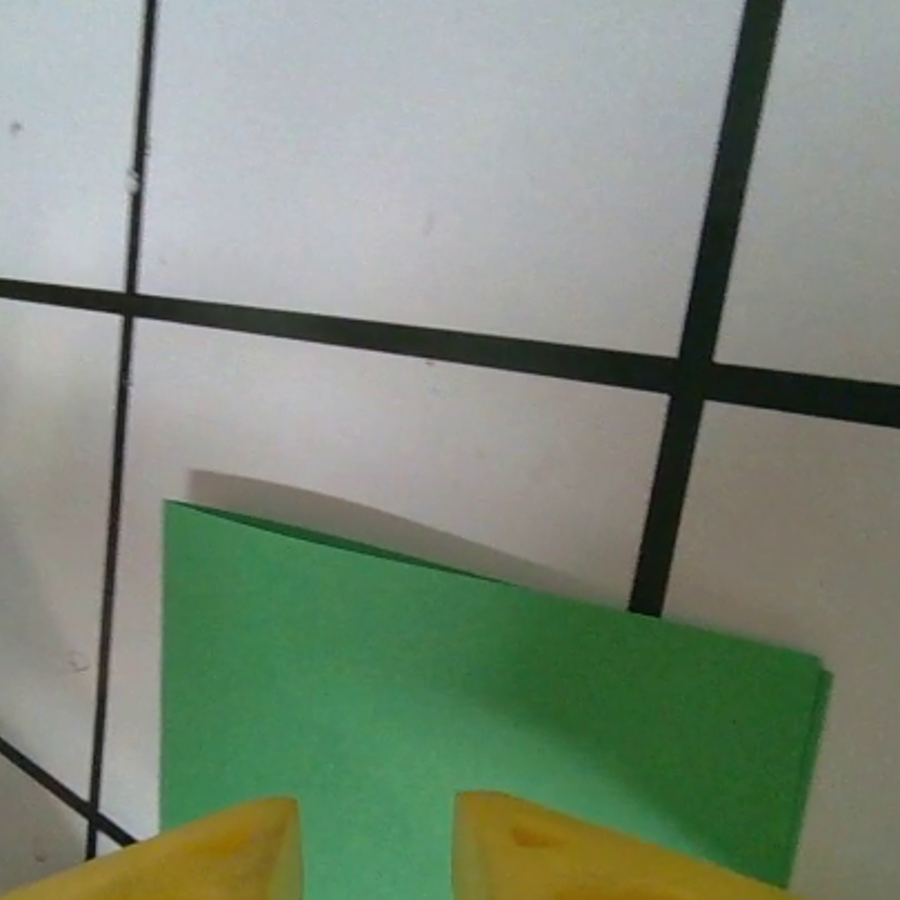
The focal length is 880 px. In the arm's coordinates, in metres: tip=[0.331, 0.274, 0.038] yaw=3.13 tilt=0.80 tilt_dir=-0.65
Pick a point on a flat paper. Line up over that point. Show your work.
Flat paper: pixel (490, 710)
Going straight down, the gripper lands at: (499, 778)
Offset right in the picture ~ -0.002 m
Offset up in the picture ~ 0.009 m
Picture right, in the arm's axes = (cos(yaw), sin(yaw)) = (cos(3.13), sin(3.13)) = (-1.000, 0.012)
Picture up, in the arm's axes = (-sin(yaw), cos(yaw)) = (-0.012, -1.000)
Move = offset right * picture right + offset up * picture up = -0.002 * (-1.000, 0.012) + 0.009 * (-0.012, -1.000) = (0.002, -0.009) m
Target = tip + move = (0.331, 0.274) + (0.002, -0.009) = (0.333, 0.265) m
Distance to move = sqrt(0.002**2 + (-0.009)**2) = 0.009 m
Already lined up (within 0.02 m)? 0.009 < 0.02, so yes
